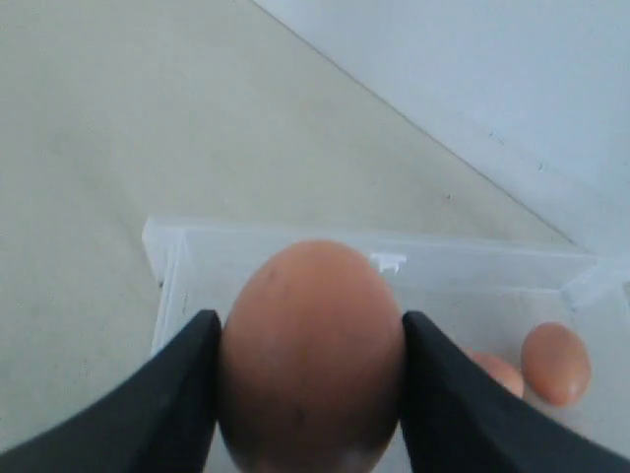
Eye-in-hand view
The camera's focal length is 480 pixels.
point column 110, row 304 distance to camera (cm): 36
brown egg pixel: column 310, row 354
